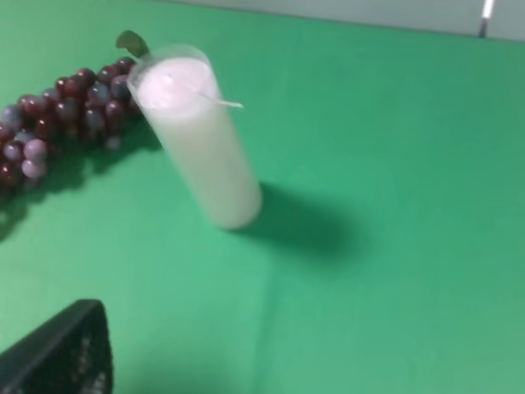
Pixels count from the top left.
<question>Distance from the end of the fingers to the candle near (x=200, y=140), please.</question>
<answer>It measures 24.8 cm.</answer>
